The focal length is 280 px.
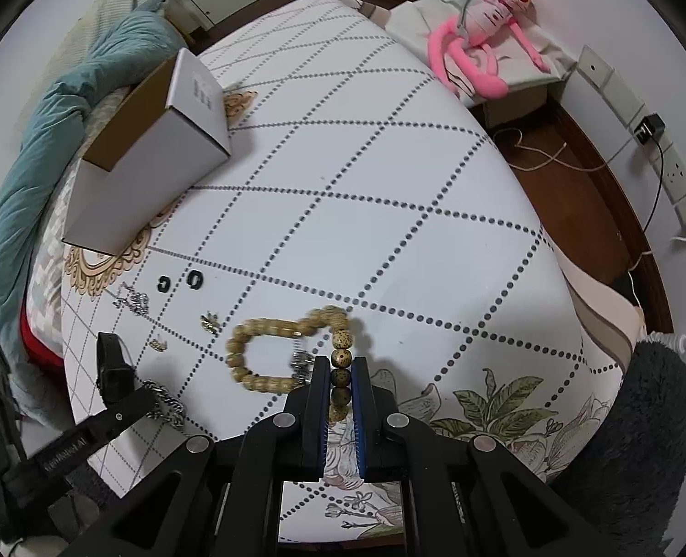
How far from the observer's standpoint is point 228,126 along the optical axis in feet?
0.681

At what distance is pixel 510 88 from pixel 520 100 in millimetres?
78

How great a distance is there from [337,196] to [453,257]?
0.075 m

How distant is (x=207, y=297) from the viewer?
17.7 cm

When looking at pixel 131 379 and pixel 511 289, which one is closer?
pixel 511 289

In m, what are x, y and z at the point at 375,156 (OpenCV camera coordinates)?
(0.019, -0.074, 0.159)

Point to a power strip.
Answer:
(662, 156)

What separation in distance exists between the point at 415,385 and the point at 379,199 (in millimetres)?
101

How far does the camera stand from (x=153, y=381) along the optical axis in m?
0.182

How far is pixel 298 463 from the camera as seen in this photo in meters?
0.062

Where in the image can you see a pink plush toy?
[484, 37]

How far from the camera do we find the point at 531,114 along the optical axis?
54.1 cm

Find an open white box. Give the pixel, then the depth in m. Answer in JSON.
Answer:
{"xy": [159, 156], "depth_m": 0.161}

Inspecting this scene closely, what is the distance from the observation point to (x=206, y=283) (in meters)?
0.179

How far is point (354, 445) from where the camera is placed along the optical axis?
131mm

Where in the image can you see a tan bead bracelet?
[260,330]

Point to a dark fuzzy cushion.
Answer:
(640, 417)

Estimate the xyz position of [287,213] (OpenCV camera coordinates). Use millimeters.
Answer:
(-34, -40, 169)

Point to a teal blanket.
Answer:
(31,165)

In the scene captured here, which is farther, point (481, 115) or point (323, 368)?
point (481, 115)

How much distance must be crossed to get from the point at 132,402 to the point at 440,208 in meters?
0.239

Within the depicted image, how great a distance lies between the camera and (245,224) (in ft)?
0.583

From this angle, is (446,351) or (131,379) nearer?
(446,351)
